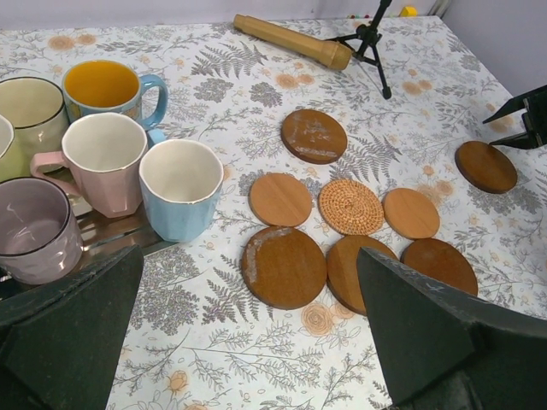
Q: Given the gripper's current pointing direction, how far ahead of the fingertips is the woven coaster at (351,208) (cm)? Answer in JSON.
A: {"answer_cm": 26.2}
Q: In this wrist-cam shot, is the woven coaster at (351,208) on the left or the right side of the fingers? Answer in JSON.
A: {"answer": "right"}
